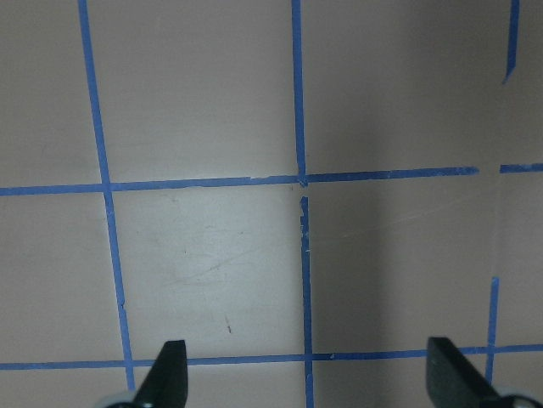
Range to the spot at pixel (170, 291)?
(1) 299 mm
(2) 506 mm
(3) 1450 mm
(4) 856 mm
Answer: 2
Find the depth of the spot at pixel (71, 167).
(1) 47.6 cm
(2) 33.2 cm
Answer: 1
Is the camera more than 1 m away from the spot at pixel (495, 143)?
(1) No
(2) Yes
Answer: 1
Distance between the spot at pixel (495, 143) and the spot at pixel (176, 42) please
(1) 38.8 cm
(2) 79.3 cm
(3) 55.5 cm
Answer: 1
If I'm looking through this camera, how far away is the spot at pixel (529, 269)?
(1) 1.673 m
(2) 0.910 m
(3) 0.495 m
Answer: 3
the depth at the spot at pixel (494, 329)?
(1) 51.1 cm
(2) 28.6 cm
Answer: 1
